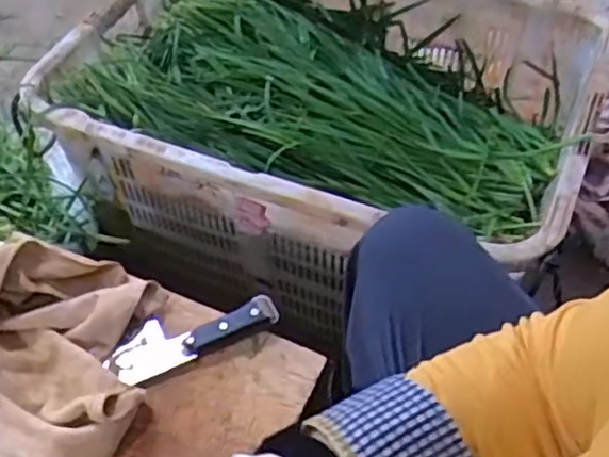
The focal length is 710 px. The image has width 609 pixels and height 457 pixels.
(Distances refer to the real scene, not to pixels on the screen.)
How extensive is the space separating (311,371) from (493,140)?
53.5 centimetres

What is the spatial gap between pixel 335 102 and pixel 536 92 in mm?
340

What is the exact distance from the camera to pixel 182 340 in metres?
0.63

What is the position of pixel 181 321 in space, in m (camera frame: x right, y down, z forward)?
(-0.115, 0.087, 0.666)

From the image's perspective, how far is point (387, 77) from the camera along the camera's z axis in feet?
3.51

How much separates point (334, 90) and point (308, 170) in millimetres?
175

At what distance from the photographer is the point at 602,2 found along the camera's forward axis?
1401 mm

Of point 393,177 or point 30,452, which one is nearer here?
point 30,452

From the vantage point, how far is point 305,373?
2.086ft

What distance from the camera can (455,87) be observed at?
111.5 cm

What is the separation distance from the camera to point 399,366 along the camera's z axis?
61.5 cm

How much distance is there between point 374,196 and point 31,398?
18.43 inches

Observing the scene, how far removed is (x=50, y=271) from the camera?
64.4cm

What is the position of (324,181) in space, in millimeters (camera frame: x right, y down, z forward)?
(24, -58, 878)

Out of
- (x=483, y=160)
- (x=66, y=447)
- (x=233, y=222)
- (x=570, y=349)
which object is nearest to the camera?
(x=570, y=349)

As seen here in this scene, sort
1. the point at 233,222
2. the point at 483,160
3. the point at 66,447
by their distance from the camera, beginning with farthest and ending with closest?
1. the point at 483,160
2. the point at 233,222
3. the point at 66,447

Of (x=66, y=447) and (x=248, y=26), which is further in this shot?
(x=248, y=26)

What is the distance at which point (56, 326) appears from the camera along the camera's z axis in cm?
63.2

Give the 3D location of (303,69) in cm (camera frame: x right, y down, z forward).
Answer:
(-0.1, -22.8, 101.9)

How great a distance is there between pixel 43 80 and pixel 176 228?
25.3 centimetres

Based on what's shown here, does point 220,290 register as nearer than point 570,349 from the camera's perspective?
No

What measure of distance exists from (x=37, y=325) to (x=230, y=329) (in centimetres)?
17.2

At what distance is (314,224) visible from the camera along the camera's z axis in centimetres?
79.1
